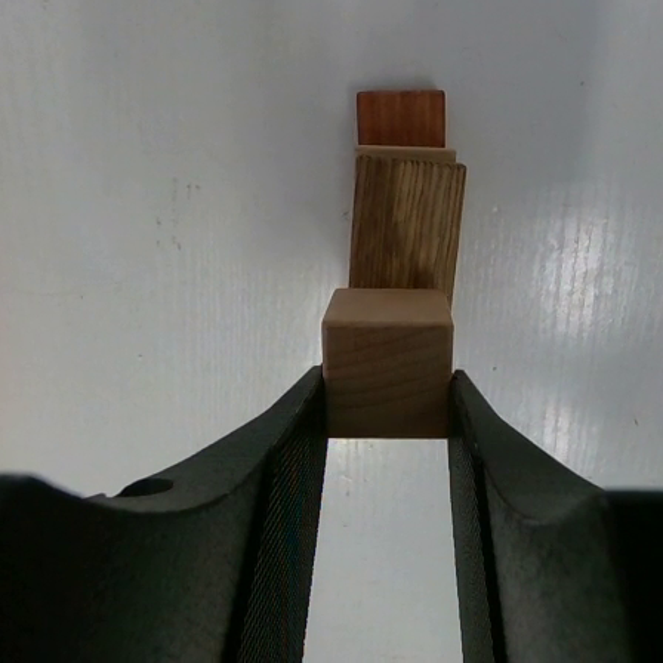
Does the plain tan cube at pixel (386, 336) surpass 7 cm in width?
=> no
